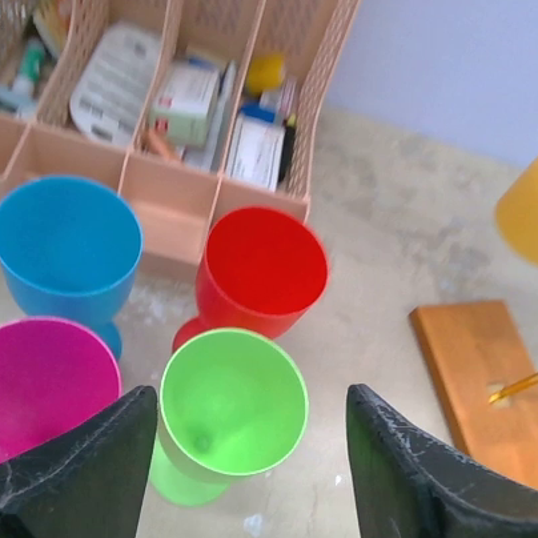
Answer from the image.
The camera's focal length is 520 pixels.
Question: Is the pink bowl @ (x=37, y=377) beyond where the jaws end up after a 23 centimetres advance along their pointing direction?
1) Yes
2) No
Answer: 2

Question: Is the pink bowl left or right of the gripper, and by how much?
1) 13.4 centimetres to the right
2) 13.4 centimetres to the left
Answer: 2

